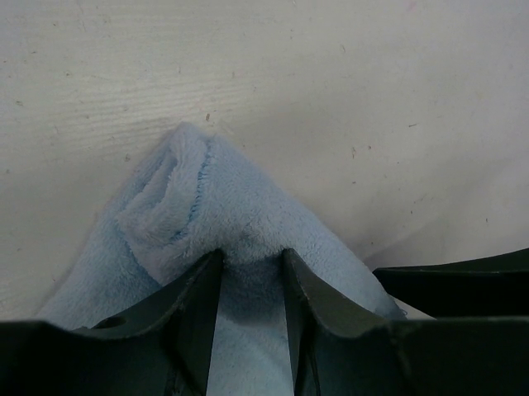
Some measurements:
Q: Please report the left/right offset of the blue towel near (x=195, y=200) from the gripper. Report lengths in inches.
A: Left by 1.0 inches
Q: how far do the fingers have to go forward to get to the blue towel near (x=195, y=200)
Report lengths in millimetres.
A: 14 millimetres
